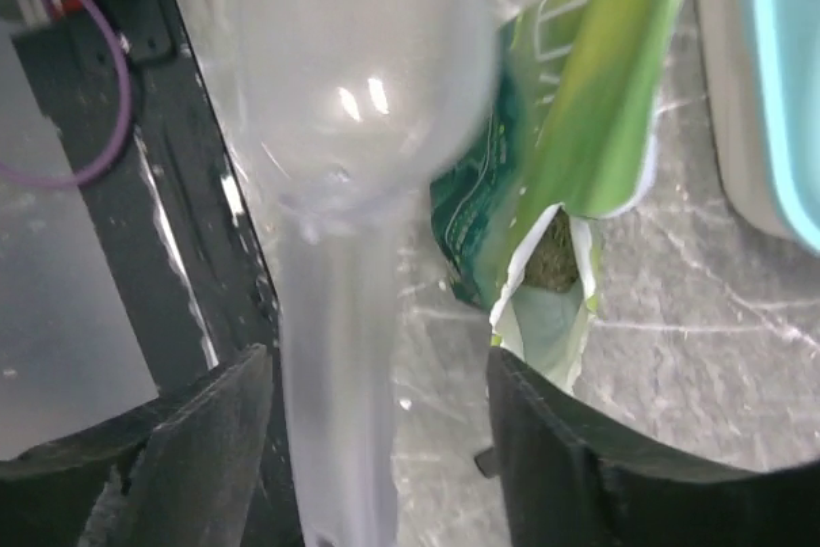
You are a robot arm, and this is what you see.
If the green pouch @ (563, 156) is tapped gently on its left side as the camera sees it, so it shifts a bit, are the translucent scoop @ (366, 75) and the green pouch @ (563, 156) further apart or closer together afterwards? Further apart
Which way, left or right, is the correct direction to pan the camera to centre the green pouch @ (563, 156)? Right
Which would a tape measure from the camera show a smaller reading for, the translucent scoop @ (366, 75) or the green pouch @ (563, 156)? The translucent scoop
